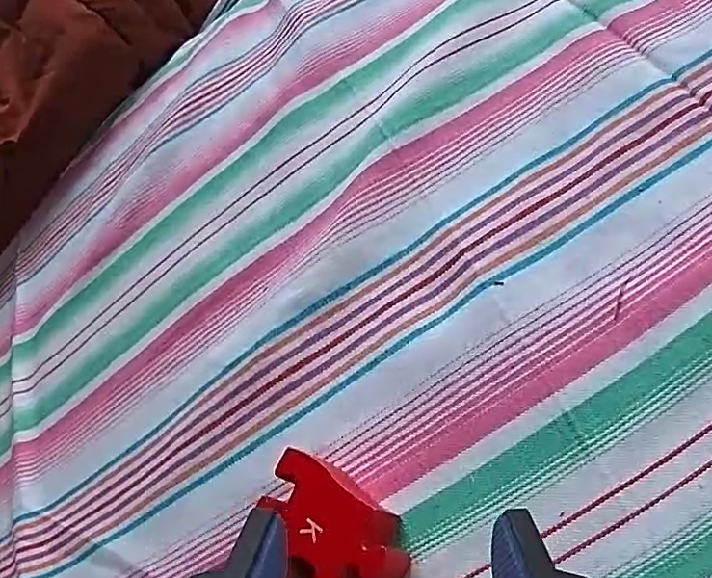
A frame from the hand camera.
From the camera's viewpoint, the closer of the red block at pixel column 339, row 541 and the surface at column 552, row 95 is the red block at pixel column 339, row 541.
The range from the camera to the surface at column 710, row 539 is 4.5in.
Out of the surface at column 291, row 376 and the surface at column 29, row 16, the one further from the camera is the surface at column 29, row 16.
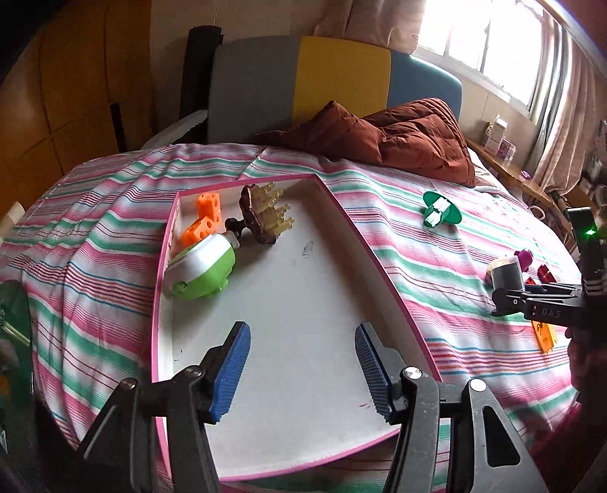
From the camera's viewpoint, the closer of the gadget at pixel column 201, row 267 and the orange cubes at pixel column 201, row 220 is the gadget.
The range from the camera to the brush at pixel column 262, row 214 is 8.3in.
Out of the surface at column 354, row 368 and the surface at column 373, row 135, the one further from the camera is the surface at column 373, row 135.
